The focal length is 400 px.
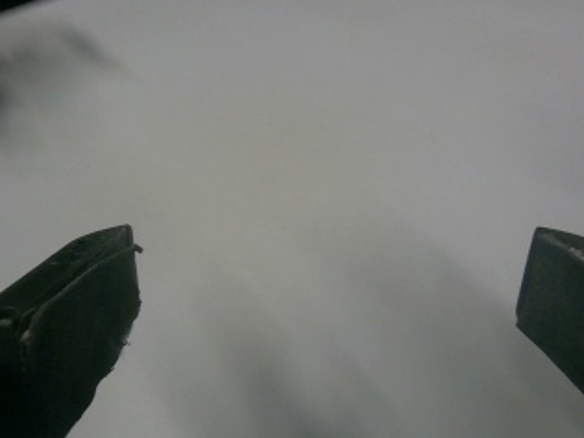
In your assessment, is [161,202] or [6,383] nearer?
[6,383]

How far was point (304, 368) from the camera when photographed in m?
0.15

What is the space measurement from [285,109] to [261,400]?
0.18m

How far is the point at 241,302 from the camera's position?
17.6 centimetres

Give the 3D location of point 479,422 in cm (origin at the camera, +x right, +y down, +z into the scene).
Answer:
(6.3, 6.8, 13.4)

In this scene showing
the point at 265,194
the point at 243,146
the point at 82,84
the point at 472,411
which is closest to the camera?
the point at 472,411

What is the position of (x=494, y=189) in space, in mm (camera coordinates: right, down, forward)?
(99, -15, 198)

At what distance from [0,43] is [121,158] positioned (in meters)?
0.27

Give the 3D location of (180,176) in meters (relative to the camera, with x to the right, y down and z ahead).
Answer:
(-0.065, -0.025, 0.234)

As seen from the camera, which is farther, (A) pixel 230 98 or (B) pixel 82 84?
(B) pixel 82 84

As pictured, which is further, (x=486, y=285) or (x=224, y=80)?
(x=224, y=80)

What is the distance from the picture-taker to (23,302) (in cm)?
6.0

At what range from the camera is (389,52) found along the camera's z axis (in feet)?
0.96

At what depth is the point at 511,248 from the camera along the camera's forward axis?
0.18 m

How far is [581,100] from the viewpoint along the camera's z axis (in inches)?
9.15

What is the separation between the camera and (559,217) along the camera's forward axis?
0.600 ft

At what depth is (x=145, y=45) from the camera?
0.35 m

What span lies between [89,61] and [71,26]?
0.09 meters

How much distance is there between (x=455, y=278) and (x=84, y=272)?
14.6 centimetres

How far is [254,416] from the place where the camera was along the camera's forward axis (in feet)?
0.47

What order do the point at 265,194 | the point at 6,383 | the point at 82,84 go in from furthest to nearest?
the point at 82,84 → the point at 265,194 → the point at 6,383

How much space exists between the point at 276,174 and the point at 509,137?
0.13 m

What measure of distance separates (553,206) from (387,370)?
11.3cm
